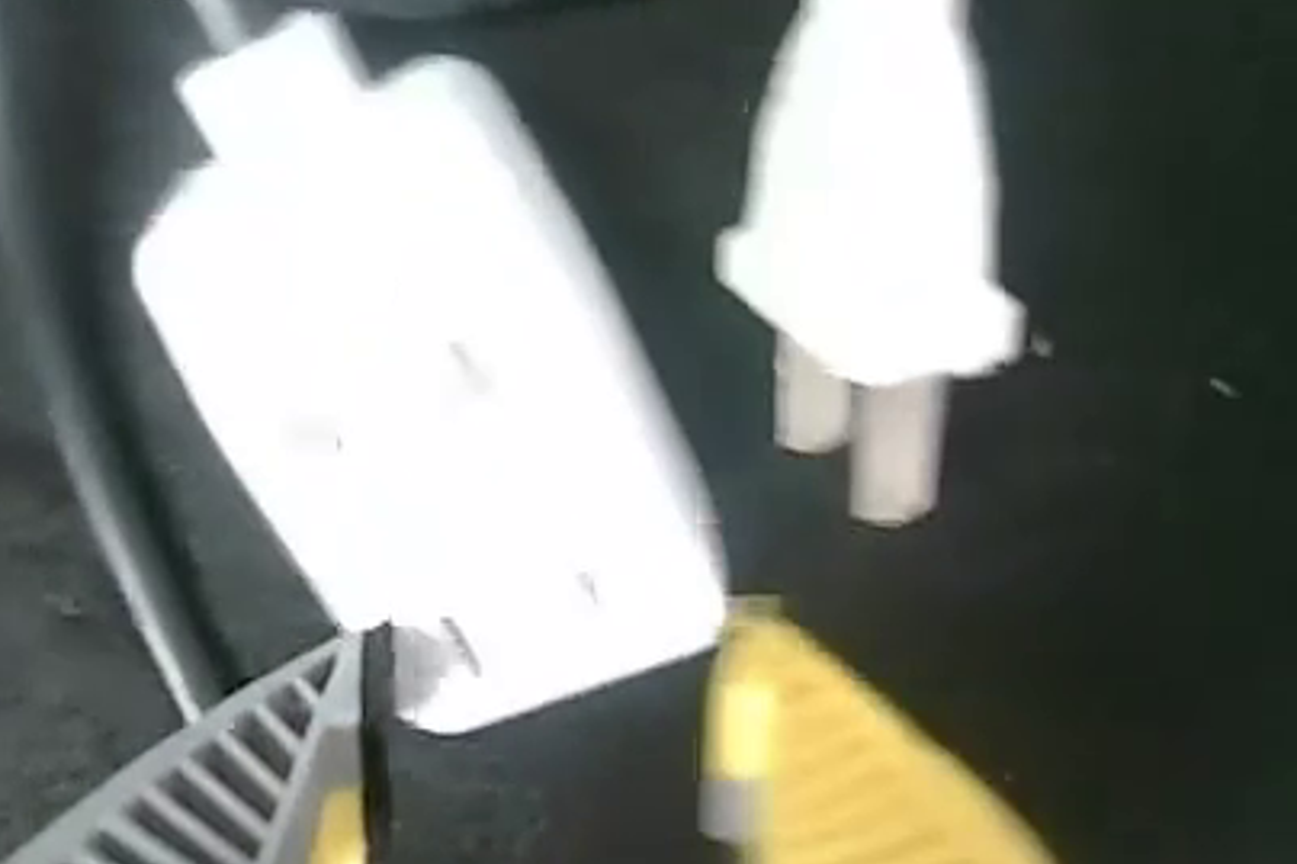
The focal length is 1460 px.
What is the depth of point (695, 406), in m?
0.128
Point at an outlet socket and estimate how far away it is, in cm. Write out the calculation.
Location: (428, 393)
Endpoints: (252, 45), (575, 691)
Size in the image = sqrt((575 - 252)**2 + (691 - 45)**2) = 722 px
True size ~ 5.9 cm
Distance = focal length * true size / size in the image = 1460 * 5.9 / 722 = 11.9 cm
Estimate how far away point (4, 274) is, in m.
0.123
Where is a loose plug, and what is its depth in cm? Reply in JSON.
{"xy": [881, 184], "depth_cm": 10.3}
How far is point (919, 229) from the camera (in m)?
0.104
